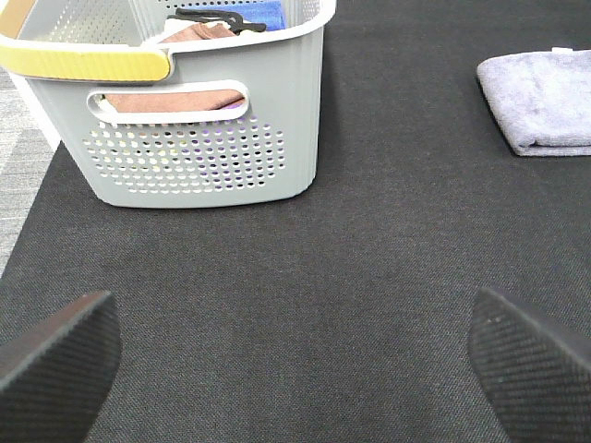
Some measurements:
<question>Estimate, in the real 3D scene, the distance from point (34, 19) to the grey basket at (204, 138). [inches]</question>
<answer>The distance is about 6.7 in.</answer>
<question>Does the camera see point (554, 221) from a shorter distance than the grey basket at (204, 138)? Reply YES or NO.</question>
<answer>NO</answer>
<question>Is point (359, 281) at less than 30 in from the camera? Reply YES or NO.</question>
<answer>YES</answer>
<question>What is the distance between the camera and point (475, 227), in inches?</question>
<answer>Around 16.6 in.</answer>
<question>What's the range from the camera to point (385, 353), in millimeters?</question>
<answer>Depth: 351 mm.</answer>
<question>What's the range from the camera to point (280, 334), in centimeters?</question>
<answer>Estimated at 36.4 cm.</answer>
